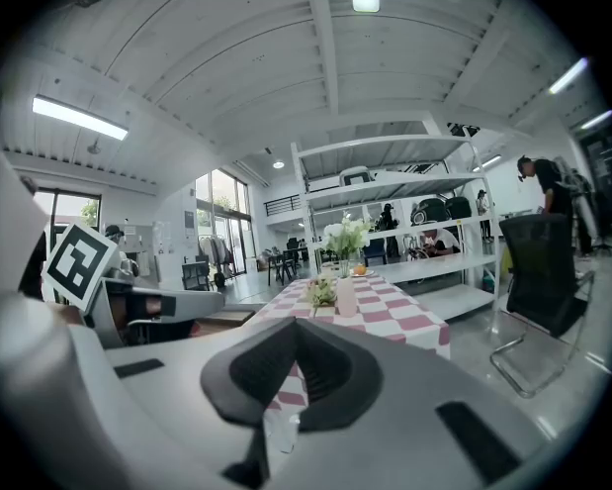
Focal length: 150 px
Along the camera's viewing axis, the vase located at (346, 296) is 1.4ft out.
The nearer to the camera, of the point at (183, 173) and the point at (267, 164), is the point at (183, 173).
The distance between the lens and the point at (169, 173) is 6.5ft.
